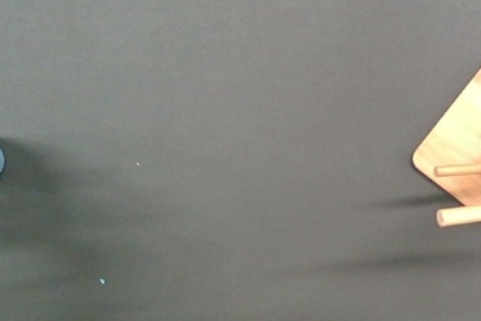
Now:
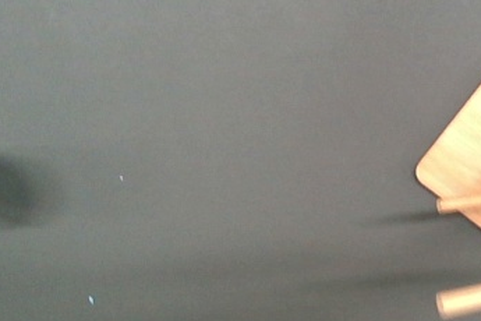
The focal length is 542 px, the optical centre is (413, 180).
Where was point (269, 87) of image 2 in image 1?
[279, 80]
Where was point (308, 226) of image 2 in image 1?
[312, 211]
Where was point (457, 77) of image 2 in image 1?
[451, 72]
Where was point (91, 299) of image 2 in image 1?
[102, 281]
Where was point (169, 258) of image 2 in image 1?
[179, 241]
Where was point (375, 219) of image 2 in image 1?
[375, 204]
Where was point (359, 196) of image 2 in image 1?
[359, 182]
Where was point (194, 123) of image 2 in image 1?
[208, 113]
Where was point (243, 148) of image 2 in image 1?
[253, 137]
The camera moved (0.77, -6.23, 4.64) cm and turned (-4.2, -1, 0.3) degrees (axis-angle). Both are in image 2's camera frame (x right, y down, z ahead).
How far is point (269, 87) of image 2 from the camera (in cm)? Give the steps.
Match in image 1: (279, 80)
Lens distortion: small
With the camera's turn undone = (279, 80) rotated by (4.2, 1, -0.3) degrees = (286, 39)
Disparity in y = 39 - 87 = -48 px
Pixels from centre = 39 - 180 = -141 px
Depth = (focal length · move down - pixels from centre · move ahead) / disparity = (542 · (-6.23) - (-141) · 4.64) / (-48) = (-3376.66 - (-654.24)) / (-48) = -2722.42 / (-48) = 56.7 cm
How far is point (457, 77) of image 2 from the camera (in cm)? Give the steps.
Match in image 1: (451, 72)
Lens distortion: small
With the camera's turn undone = (451, 72) rotated by (4.2, 1, -0.3) degrees = (461, 30)
Disparity in y = 30 - 77 = -47 px
Pixels from centre = 30 - 180 = -150 px
Depth = (focal length · move down - pixels from centre · move ahead) / disparity = (542 · (-6.23) - (-150) · 4.64) / (-47) = (-3376.66 - (-696)) / (-47) = -2680.66 / (-47) = 57.0 cm
